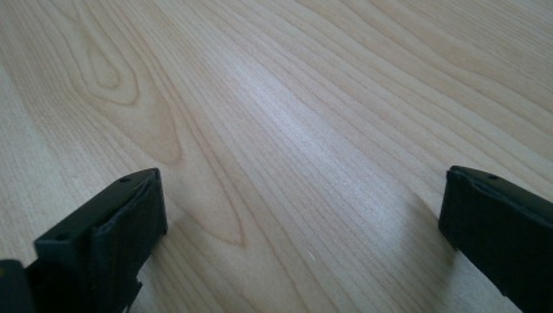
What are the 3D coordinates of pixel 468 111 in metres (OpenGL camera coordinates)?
(0.081, 0.019, -0.118)

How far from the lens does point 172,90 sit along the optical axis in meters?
0.123

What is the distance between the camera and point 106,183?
0.338 feet

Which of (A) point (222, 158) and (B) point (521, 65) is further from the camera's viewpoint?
(B) point (521, 65)

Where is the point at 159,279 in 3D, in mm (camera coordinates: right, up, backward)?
(-36, -39, -89)

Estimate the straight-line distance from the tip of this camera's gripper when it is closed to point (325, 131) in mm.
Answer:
20

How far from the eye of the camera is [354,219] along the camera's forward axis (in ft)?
0.319

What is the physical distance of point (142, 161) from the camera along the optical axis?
107 millimetres

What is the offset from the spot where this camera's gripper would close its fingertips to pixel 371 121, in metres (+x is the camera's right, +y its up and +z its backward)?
(0.030, 0.021, -0.003)

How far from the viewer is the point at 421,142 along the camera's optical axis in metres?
0.111

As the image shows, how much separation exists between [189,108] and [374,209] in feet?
0.271

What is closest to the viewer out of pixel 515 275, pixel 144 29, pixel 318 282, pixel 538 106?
pixel 515 275

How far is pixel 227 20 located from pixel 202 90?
0.046 meters

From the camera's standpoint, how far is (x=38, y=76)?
0.127 metres

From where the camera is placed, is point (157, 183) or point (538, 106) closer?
point (157, 183)

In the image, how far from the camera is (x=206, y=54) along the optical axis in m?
0.133

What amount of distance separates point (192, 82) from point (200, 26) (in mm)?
37

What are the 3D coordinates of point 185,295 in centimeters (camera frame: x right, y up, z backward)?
(-2.8, -4.3, -8.7)

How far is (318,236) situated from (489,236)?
0.047 m

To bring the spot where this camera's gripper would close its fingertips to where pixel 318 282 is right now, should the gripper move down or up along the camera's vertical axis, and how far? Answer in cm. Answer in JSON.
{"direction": "down", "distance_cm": 3.3}

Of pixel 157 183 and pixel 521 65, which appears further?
pixel 521 65

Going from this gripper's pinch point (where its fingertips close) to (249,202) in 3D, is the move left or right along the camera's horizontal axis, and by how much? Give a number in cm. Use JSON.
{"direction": "left", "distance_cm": 1.8}

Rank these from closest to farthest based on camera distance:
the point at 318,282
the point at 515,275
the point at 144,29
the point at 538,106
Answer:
the point at 515,275, the point at 318,282, the point at 538,106, the point at 144,29

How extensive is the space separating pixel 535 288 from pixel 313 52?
113 mm

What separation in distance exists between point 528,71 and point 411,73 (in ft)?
0.177

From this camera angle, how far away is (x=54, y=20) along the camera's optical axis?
0.473ft

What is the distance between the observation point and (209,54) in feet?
0.436
